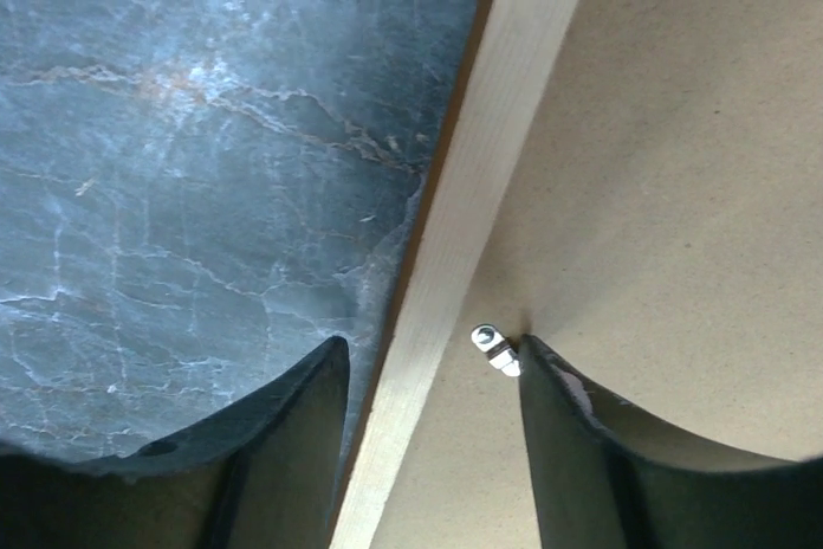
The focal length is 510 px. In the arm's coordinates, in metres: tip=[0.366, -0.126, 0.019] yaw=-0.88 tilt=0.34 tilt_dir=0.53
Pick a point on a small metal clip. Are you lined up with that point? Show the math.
Small metal clip: at (490, 342)
Where the gripper would land: (430, 349)
Error right in the picture ≈ 0.018 m
Error up in the picture ≈ 0.000 m
Picture right, in the arm's axes = (cos(yaw), sin(yaw)) = (cos(-0.88), sin(-0.88)) = (0.637, -0.771)
Picture up, in the arm's axes = (-sin(yaw), cos(yaw)) = (0.771, 0.637)
Move = error right * picture right + error up * picture up = 0.018 * (0.637, -0.771) + 0.000 * (0.771, 0.637) = (0.011, -0.014) m
New position = tip + move = (0.366, -0.126) + (0.011, -0.014) = (0.377, -0.140) m
Length of the move = sqrt(0.011^2 + (-0.014)^2) = 0.018 m
Lined up (within 0.02 m)? 0.018 < 0.02, so yes
